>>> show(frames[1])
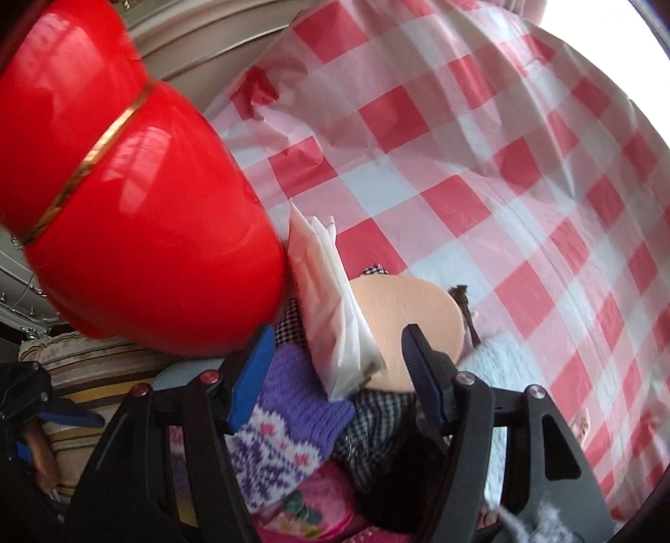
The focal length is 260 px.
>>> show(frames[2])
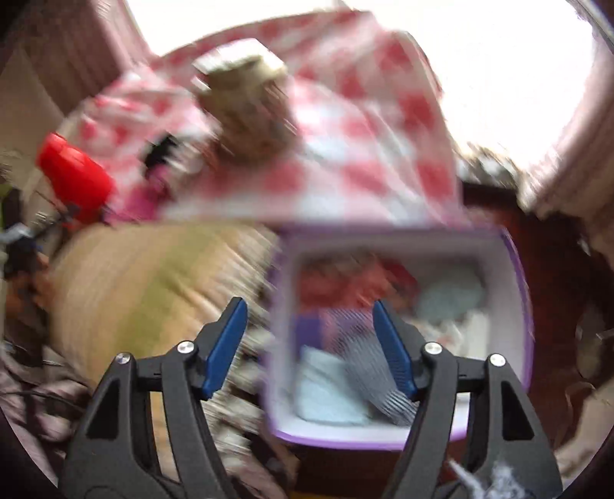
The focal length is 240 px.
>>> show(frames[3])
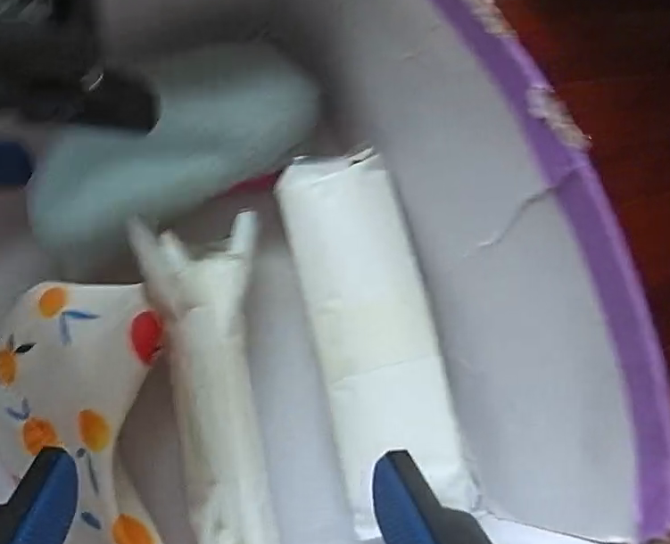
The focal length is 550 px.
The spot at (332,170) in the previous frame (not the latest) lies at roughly 32.7 centimetres from the camera.
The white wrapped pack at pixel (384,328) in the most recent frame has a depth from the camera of 19.6 centimetres.
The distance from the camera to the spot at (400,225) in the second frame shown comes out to 27.9 centimetres.
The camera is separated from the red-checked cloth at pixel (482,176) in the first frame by 23.8 centimetres.
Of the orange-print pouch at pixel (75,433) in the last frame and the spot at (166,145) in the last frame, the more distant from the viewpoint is the spot at (166,145) in the last frame.
